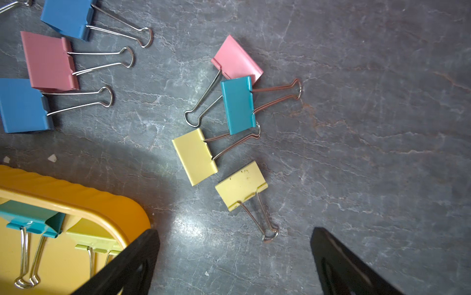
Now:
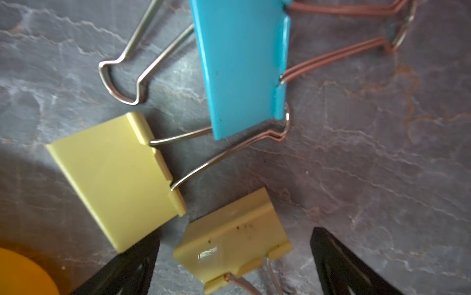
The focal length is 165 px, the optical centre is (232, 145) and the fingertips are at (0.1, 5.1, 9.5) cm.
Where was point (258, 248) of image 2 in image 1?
[252, 185]
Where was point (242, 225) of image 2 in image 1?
[243, 170]
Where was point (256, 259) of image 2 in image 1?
[252, 193]
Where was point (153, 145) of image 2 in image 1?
[205, 141]
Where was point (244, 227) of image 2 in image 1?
[244, 171]
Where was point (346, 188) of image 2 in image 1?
[294, 161]
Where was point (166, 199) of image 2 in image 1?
[210, 165]
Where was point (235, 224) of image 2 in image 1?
[240, 170]
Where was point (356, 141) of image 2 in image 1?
[293, 137]
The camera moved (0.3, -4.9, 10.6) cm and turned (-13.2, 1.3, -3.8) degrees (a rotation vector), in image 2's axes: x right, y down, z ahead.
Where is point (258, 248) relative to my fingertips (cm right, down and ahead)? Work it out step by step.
Match in image 1: (252, 185)
Lens distortion: small
Without the rotation = (252, 185) rotated by (13.2, -1.3, 3.8) degrees = (246, 147)
Shift in y = 147 - 248 = -101 px
Pixels from centre = 147 - 145 = 2 px
Depth = (focal length × move down - pixels from centre × move ahead) / shift = (165 × (-4.9) - 2 × 10.6) / (-101) = (-808.5 - 21.2) / (-101) = -829.7 / (-101) = 8.2 cm
Right of the camera ≈ 1.3 cm
Down from the camera ≈ 4.8 cm
From the fingertips = (right, down, depth) - fingertips = (1.3, 4.8, 8.2) - (0.1, 5.1, 9.5) = (1.2, -0.3, -1.3) cm
Between the fingers? yes
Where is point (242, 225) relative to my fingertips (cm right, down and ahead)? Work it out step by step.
Match in image 1: (243, 170)
Lens distortion: small
Without the rotation = (243, 170) rotated by (13.2, -1.3, 3.8) degrees = (239, 132)
Shift in y = 132 - 225 = -93 px
Pixels from centre = 132 - 145 = -13 px
Depth = (focal length × move down - pixels from centre × move ahead) / shift = (165 × (-4.9) - (-13) × 10.6) / (-93) = (-808.5 - (-137.8)) / (-93) = -670.7 / (-93) = 7.2 cm
Right of the camera ≈ 0.4 cm
Down from the camera ≈ 3.2 cm
From the fingertips = (right, down, depth) - fingertips = (0.4, 3.2, 7.2) - (0.1, 5.1, 9.5) = (0.3, -1.9, -2.3) cm
Between the fingers? no
